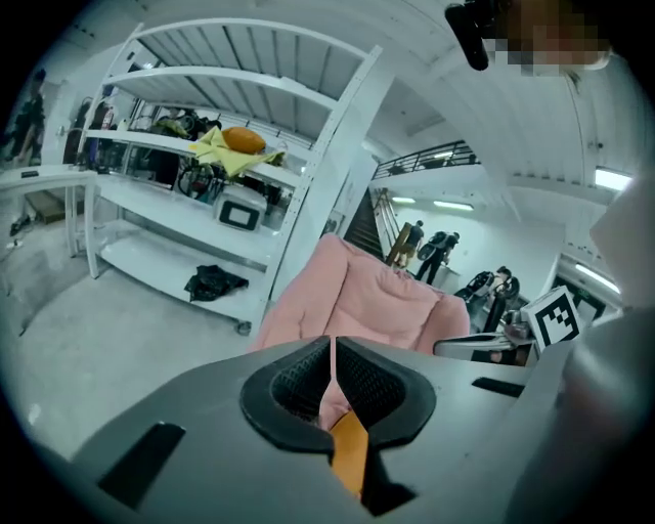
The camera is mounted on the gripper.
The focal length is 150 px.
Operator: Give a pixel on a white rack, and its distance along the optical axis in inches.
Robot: (286, 176), 24 inches
